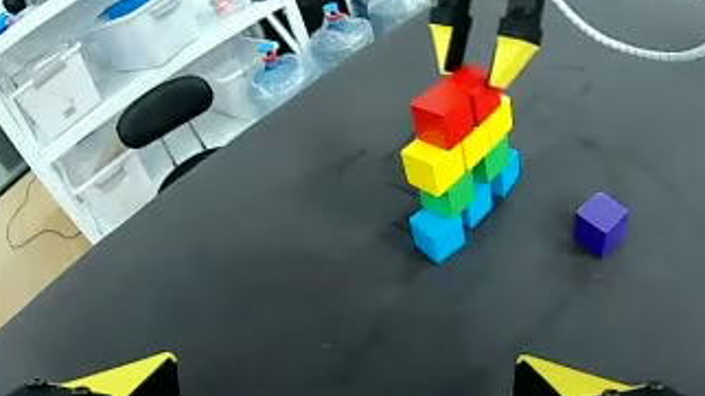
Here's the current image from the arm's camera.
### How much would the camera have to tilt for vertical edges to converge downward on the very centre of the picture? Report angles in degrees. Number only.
49

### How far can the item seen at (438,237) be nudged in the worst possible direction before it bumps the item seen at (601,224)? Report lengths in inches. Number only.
3.3

